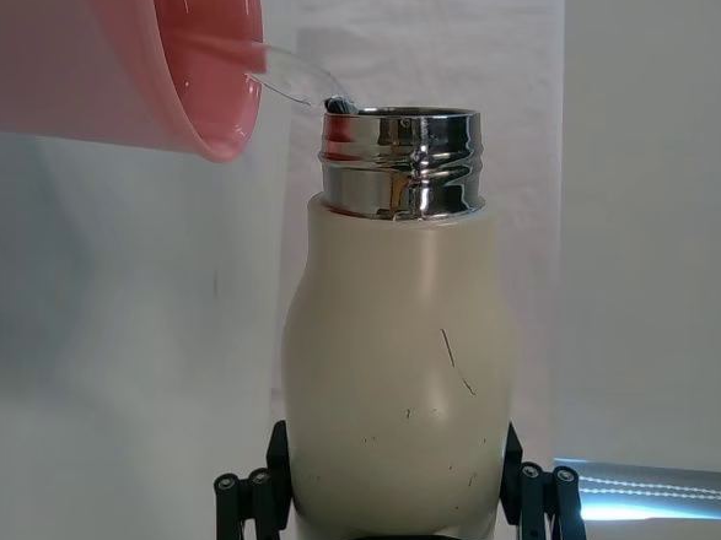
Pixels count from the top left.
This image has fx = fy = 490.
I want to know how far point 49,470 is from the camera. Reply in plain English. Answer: Approximately 181 mm.
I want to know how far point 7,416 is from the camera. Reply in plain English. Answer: Approximately 161 mm.
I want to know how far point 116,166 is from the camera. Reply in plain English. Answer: Approximately 216 mm.
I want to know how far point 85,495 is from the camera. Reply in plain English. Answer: Approximately 202 mm.
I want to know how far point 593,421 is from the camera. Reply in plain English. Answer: Approximately 708 mm.
